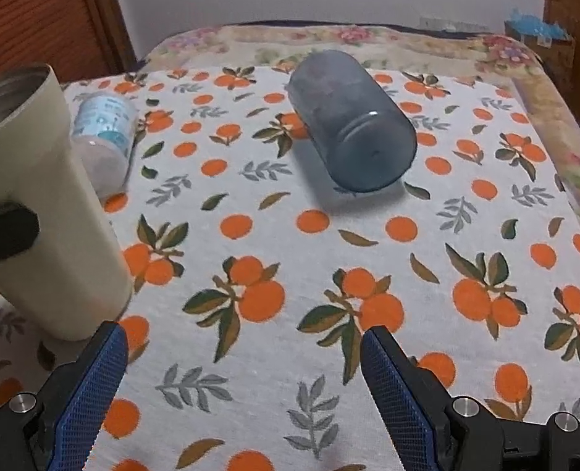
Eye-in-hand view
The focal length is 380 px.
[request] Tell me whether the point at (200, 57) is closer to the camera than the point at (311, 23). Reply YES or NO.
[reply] YES
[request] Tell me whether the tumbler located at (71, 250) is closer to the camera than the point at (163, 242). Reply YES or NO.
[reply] YES
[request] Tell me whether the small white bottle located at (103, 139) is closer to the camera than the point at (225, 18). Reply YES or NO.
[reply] YES
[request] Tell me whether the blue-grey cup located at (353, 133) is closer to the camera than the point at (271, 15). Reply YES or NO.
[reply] YES
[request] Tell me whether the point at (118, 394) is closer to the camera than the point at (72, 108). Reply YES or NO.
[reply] YES
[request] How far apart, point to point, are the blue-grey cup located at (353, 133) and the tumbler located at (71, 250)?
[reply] The distance is about 16.5 centimetres.
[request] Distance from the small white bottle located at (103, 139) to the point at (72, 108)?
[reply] Around 22.3 centimetres.
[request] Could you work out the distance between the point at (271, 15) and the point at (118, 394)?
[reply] I get 223.7 centimetres.
